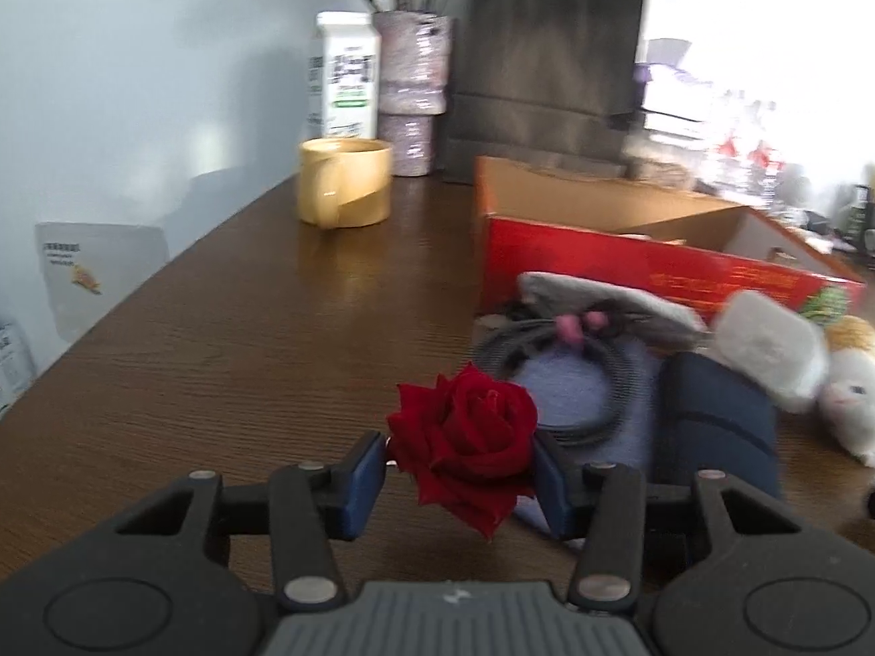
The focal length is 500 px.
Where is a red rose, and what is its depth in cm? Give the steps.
Location: (460, 434)
Opposite edges: (434, 503), (495, 380)
Span in the image = √((495 - 434)² + (503 - 380)²) = 137 px
True span ≈ 4.2 cm
Distance from the camera = focal length · true span / span in the image = 500 · 4.2 / 137 = 15.3 cm
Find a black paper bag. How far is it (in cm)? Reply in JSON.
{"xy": [545, 51], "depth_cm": 61.5}
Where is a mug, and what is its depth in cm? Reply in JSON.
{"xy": [345, 177], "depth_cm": 44.9}
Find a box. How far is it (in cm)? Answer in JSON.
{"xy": [620, 237], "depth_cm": 31.1}
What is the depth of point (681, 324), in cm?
25.6
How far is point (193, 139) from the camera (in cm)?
78.8
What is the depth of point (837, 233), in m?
0.766
